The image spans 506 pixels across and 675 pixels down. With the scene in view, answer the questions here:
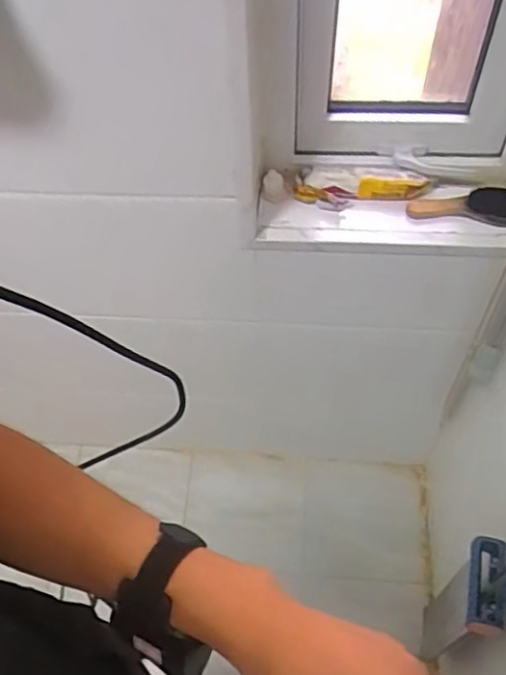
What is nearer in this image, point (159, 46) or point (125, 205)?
point (159, 46)

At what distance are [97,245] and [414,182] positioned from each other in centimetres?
49.6

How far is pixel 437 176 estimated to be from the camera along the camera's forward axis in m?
0.92

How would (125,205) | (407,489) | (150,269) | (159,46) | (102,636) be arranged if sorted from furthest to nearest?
(407,489)
(150,269)
(125,205)
(159,46)
(102,636)

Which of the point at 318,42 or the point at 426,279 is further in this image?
the point at 426,279

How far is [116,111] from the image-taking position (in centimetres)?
77.9

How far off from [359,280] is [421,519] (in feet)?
2.58

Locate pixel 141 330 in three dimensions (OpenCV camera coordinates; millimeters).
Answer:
(-209, -13, 1151)

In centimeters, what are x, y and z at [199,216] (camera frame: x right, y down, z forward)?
(-7.9, -17.7, 90.5)

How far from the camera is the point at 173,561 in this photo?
38.8 centimetres

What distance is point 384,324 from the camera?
1072mm

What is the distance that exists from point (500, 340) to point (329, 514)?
0.75 meters

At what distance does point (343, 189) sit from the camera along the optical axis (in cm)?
92.4

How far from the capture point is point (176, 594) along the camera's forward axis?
1.205 feet

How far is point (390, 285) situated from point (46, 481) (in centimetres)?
71.0

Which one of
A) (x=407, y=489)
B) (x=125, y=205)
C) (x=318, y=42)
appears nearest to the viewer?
(x=318, y=42)

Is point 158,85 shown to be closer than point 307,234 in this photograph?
Yes

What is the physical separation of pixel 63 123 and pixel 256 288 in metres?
0.40

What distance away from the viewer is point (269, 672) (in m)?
0.34

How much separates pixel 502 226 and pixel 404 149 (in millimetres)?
178

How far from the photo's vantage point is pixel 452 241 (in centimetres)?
89.1

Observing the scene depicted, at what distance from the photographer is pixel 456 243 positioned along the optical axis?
891mm

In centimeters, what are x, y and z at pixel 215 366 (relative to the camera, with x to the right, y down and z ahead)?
(-7.6, 5.9, 124.3)
